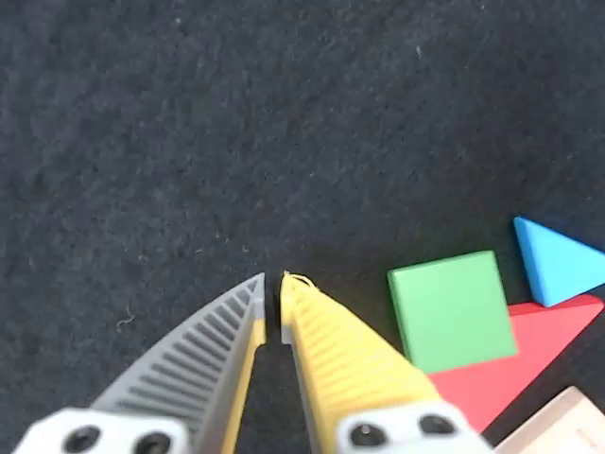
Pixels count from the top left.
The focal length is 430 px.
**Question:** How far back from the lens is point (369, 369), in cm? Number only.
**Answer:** 9.1

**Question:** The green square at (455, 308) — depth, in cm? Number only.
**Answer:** 13.7

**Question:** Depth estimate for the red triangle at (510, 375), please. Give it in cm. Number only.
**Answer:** 15.9

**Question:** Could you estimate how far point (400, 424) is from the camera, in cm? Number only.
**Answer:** 7.4

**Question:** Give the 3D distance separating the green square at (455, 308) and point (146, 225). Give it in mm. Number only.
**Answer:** 102

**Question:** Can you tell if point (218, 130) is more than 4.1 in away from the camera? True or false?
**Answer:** true

